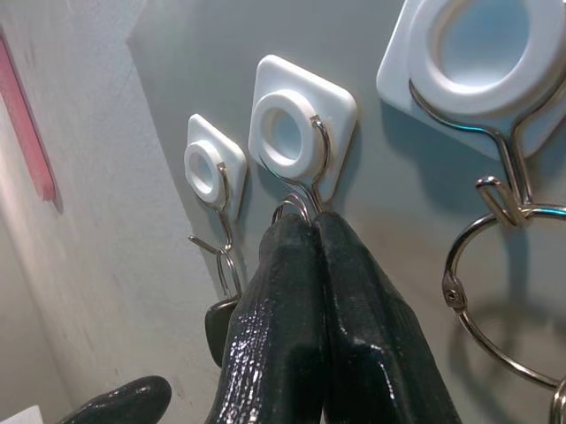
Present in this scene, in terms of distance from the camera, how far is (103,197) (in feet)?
1.111

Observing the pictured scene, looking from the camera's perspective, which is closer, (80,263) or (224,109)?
(224,109)

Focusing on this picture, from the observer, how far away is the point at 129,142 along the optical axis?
24.7cm

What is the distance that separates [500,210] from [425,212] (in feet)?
0.073

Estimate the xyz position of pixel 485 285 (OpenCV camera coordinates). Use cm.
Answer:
(5.1, 1.9, 9.0)

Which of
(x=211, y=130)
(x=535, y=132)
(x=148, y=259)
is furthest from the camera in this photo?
(x=148, y=259)

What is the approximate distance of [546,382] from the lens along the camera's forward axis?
0.271ft

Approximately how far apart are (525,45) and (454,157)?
0.028 metres

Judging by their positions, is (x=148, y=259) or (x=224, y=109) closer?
(x=224, y=109)

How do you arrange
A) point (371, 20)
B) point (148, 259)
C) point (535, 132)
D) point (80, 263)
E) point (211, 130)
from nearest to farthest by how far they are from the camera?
point (535, 132) < point (371, 20) < point (211, 130) < point (148, 259) < point (80, 263)

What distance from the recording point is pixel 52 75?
348 millimetres

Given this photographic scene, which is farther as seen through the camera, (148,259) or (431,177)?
(148,259)

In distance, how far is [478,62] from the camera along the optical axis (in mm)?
70

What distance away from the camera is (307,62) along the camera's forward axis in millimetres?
111

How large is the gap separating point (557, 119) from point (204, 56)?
0.127 meters

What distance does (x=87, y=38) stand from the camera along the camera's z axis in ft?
0.829

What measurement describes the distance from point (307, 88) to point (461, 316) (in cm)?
7.7

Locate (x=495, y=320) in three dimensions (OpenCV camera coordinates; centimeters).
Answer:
(5.4, 2.7, 9.0)

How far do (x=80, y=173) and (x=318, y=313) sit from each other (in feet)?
1.269

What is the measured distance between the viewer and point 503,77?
67 mm

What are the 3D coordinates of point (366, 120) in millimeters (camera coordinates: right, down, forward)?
(24, -26, 102)

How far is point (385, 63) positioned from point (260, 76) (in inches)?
1.94

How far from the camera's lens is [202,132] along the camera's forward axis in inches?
6.36
